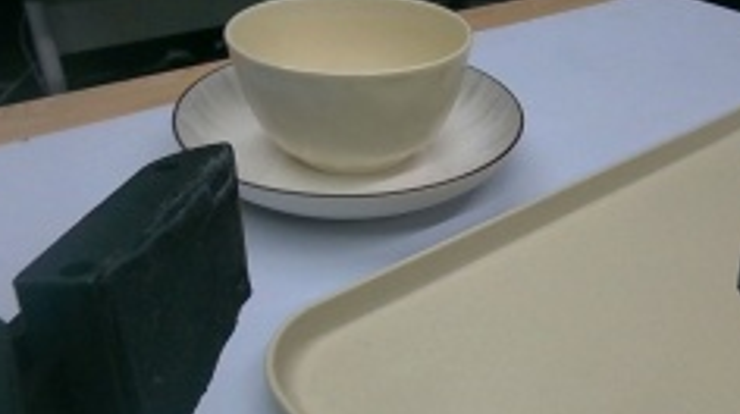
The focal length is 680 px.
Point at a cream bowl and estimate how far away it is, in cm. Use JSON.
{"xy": [349, 58], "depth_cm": 39.1}
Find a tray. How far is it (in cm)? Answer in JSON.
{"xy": [553, 409], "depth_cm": 23.0}
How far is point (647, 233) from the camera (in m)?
0.324
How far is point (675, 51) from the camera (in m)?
0.553
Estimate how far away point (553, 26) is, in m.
0.591
